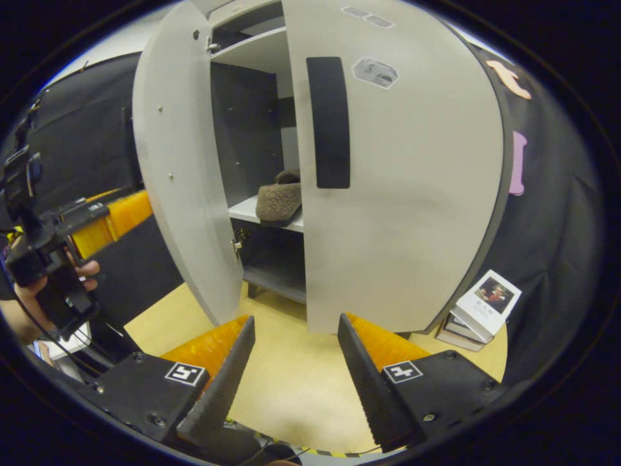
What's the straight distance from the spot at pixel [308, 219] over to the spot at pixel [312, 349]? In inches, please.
14.9 inches

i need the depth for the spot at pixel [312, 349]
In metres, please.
0.418 metres

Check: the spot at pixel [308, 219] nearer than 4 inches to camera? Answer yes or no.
No

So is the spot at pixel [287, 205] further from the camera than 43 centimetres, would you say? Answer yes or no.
No

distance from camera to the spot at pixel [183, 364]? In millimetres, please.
57 millimetres

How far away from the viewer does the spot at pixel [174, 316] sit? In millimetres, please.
478 millimetres

